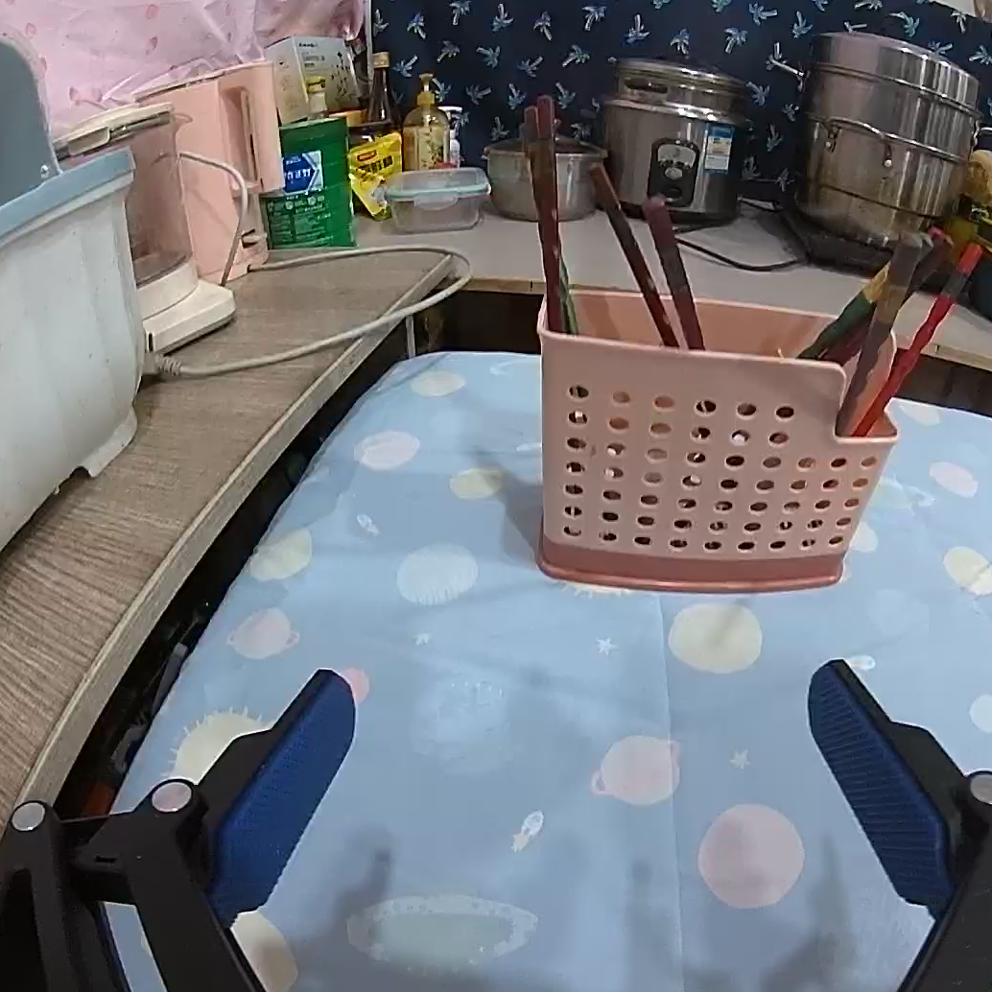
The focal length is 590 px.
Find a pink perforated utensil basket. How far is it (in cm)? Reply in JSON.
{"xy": [689, 472], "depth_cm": 27.9}
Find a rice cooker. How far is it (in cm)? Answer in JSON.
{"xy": [678, 126], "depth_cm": 73.2}
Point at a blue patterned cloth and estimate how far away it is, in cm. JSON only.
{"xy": [507, 26], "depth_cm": 86.3}
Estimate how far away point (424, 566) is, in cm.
33.2
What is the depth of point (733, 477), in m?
0.28
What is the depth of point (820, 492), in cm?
28.8
